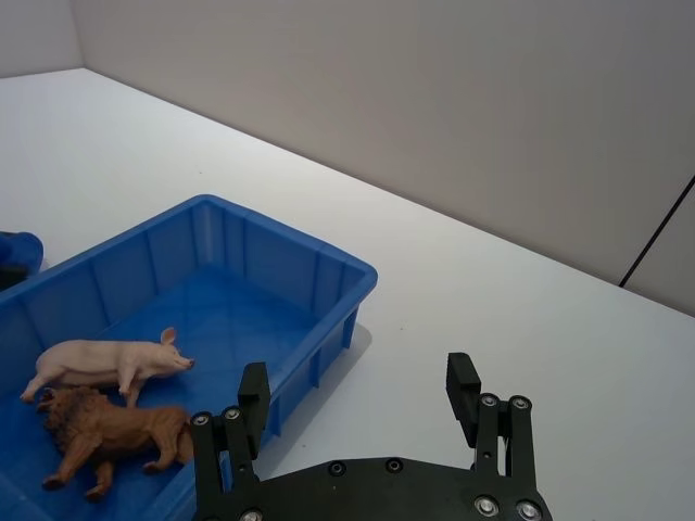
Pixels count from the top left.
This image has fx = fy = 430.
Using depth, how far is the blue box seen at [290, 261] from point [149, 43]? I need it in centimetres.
59.5

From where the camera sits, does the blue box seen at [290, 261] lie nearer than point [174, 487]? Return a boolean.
False

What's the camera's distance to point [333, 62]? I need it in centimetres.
56.3

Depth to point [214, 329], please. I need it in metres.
0.341

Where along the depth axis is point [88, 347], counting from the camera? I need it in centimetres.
27.3

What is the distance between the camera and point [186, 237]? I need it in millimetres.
366

